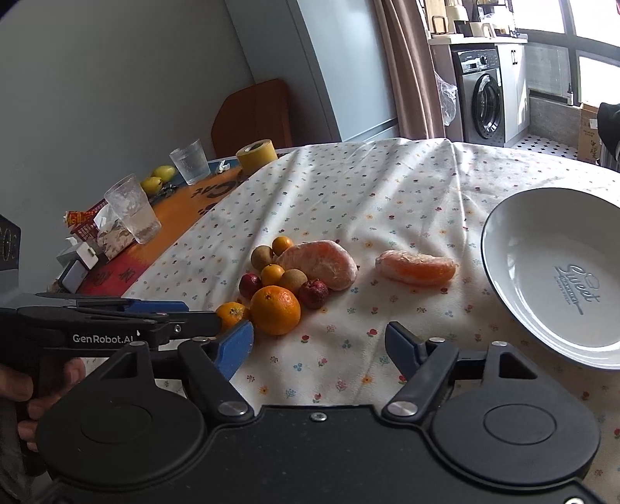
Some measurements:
depth offset the spot at pixel x=417, y=183 relative to the spot at pixel x=314, y=296 ... 11.8 cm
the empty white ceramic bowl @ x=543, y=233–the separate peeled segment @ x=417, y=268 distance ... 14.4 cm
estimated depth of the empty white ceramic bowl @ x=543, y=233 ... 22.2 cm
depth to the separate peeled segment @ x=417, y=268 ... 23.2 cm
